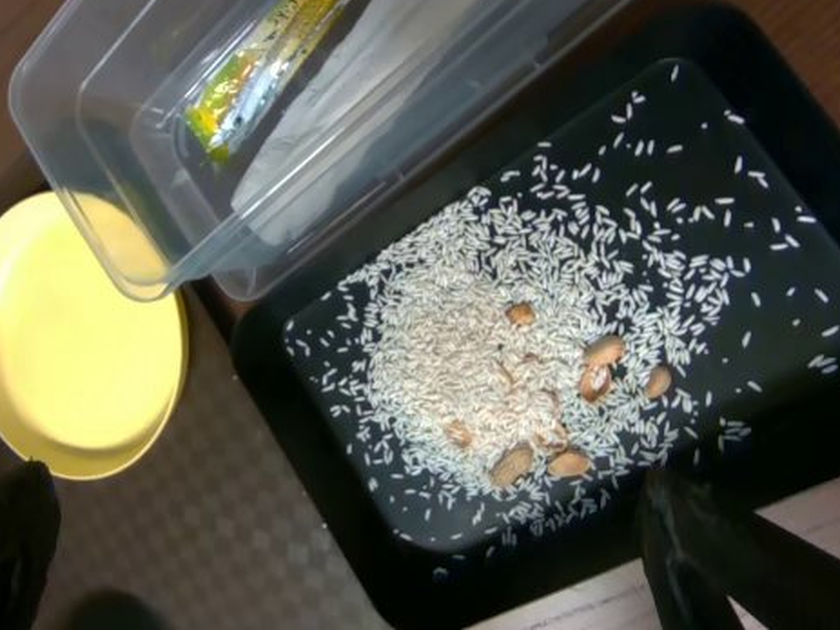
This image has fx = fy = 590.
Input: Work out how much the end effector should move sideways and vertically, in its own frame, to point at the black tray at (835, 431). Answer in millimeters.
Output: right 207mm; down 80mm
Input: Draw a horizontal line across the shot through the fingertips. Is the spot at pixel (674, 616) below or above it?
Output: below
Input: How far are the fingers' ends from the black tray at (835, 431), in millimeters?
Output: 257mm
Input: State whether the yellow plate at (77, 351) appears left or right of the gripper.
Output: left
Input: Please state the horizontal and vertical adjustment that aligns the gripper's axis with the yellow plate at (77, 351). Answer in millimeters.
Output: left 179mm; down 124mm
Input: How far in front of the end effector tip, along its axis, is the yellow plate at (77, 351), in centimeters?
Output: 27.3cm
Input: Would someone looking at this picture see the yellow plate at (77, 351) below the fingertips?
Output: no
